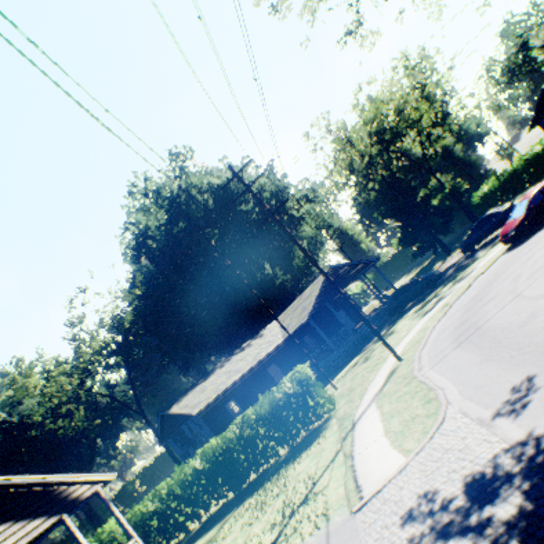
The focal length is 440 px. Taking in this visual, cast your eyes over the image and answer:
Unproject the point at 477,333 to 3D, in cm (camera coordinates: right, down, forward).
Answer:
(698, 217, 1512)

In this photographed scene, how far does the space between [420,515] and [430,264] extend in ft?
171

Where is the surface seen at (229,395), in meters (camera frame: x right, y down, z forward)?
(-3.32, 9.82, 33.78)

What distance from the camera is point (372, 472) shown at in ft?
35.1

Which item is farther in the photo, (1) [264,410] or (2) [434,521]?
(1) [264,410]

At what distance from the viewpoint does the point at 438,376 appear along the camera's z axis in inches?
555

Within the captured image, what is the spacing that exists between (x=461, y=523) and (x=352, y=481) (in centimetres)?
494

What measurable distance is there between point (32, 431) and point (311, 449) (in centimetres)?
5452

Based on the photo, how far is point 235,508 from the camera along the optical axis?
18195 mm

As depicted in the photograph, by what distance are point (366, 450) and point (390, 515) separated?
4102 mm

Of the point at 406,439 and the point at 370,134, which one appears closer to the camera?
the point at 406,439

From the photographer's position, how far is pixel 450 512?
22.8 ft

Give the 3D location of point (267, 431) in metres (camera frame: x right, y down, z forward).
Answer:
(-0.24, 7.56, 20.12)

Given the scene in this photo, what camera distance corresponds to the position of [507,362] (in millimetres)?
10981

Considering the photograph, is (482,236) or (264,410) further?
(482,236)

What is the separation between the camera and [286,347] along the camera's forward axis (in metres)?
38.3

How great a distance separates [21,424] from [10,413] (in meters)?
2.14

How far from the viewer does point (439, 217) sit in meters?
61.6

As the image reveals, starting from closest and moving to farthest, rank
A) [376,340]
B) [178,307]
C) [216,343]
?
[376,340], [216,343], [178,307]

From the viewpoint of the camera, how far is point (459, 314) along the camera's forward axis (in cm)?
1976

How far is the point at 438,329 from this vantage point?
2016cm

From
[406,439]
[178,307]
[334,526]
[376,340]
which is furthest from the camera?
[178,307]

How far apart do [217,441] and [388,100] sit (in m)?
34.3
